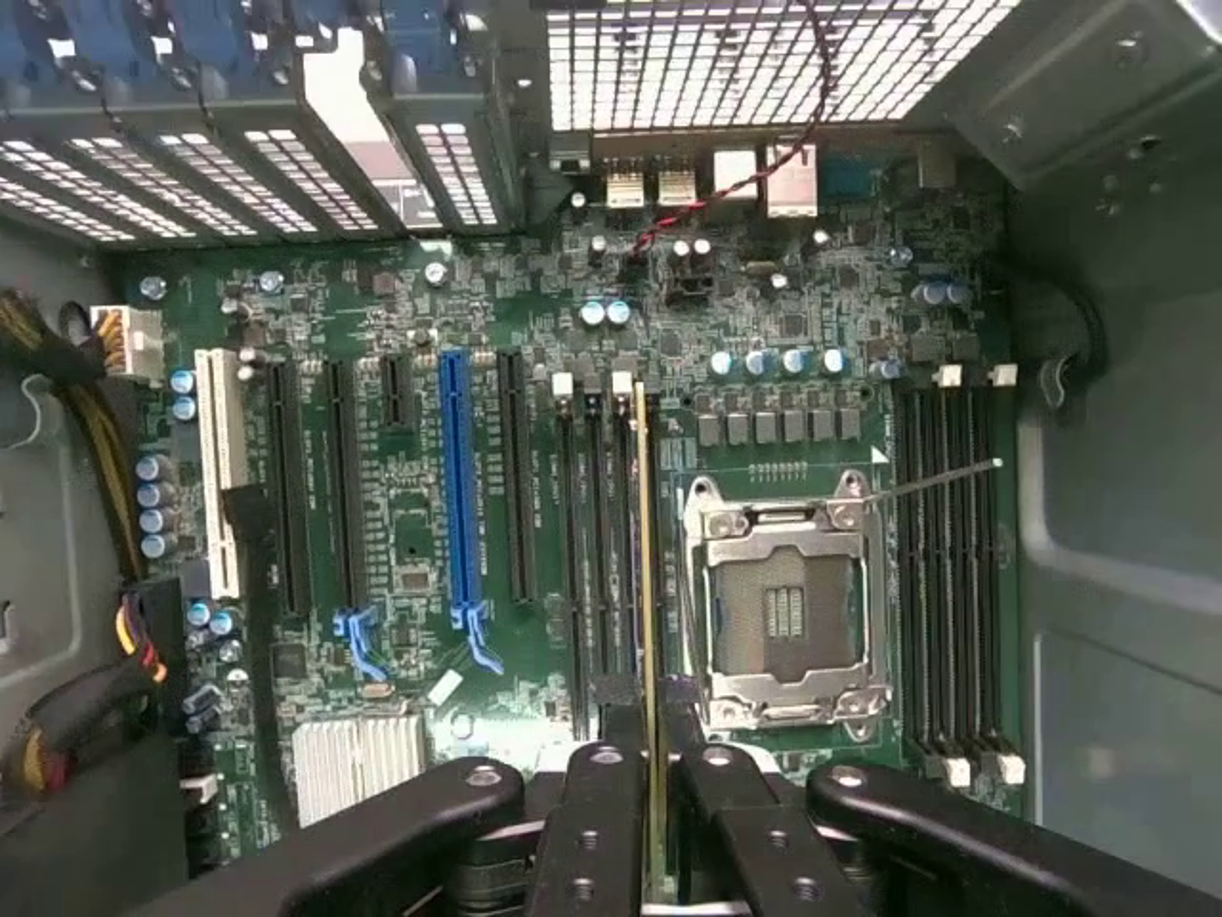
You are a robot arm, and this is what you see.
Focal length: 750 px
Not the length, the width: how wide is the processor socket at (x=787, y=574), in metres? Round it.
0.07 metres
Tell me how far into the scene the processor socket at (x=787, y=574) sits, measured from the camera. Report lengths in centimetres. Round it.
28 centimetres
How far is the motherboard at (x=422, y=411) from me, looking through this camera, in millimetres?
273 millimetres
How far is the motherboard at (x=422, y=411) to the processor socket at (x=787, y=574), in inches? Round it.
6 inches
